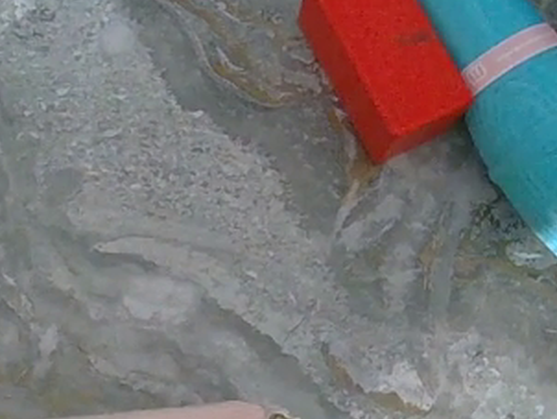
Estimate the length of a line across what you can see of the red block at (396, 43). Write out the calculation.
Actual size ≈ 3.7 cm
Endpoints: (331, 78), (432, 24)
Apparent size = √((432 - 331)² + (78 - 24)²) = 115 px
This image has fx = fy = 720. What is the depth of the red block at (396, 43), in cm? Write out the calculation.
Distance = focal length · actual size / apparent size = 720 · 3.7 / 115 = 23.2 cm
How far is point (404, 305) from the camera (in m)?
0.239
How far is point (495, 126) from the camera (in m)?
0.222
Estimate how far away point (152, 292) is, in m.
0.234
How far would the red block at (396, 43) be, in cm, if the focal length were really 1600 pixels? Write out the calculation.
Distance = focal length · actual size / apparent size = 1600 · 3.7 / 115 = 51.5 cm
